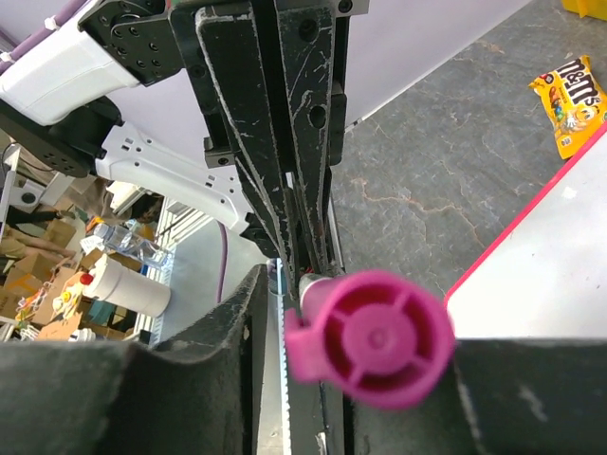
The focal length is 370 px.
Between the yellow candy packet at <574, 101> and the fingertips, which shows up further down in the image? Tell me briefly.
The fingertips are further down in the image.
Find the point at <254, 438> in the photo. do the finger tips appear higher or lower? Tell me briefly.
The finger tips are higher in the photo.
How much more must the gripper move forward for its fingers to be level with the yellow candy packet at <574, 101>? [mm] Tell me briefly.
Looks like 280 millimeters.
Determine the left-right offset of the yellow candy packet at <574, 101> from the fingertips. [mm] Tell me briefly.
Roughly 307 millimeters to the right.
